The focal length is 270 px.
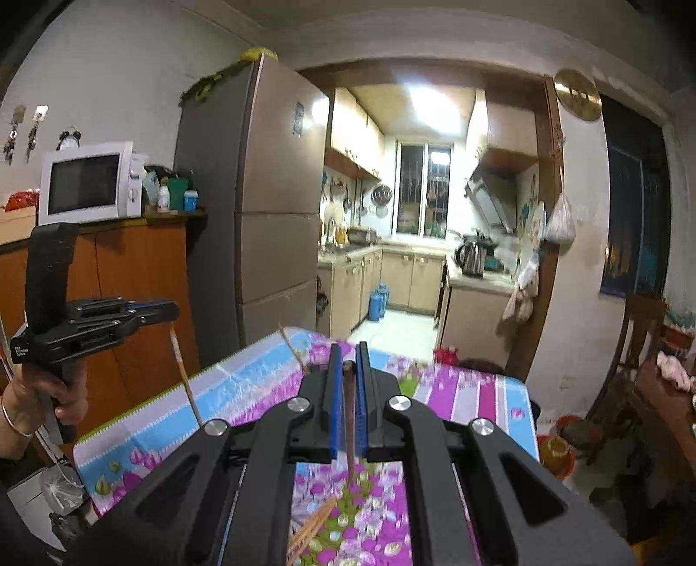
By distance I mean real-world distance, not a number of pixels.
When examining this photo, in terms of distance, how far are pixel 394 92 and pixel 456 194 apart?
1708mm

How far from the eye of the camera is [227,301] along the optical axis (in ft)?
3.364

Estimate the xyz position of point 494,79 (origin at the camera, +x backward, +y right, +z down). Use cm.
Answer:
(-105.3, 87.1, -125.4)

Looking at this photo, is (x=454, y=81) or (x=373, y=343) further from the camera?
(x=373, y=343)

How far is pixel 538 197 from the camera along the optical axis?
1262 mm

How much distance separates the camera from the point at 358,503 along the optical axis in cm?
30.0

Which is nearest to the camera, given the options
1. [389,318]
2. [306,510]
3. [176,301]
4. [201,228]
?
[306,510]

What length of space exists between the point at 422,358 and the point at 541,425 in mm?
1193

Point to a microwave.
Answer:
[87,183]

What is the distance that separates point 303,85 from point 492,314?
1.706 meters

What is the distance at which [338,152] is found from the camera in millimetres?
2035

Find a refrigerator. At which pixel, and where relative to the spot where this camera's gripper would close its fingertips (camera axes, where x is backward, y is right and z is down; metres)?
(266, 209), offset (-0.883, -0.339, -0.353)

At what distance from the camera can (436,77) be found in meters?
1.209

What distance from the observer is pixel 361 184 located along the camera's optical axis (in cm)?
349.8

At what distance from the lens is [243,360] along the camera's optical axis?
2.177 ft

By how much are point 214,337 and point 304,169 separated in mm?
895

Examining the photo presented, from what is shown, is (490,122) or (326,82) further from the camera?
(326,82)

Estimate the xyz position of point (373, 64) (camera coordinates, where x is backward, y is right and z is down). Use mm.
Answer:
(-1190, 144, -1353)

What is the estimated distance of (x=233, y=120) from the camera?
2.779 ft
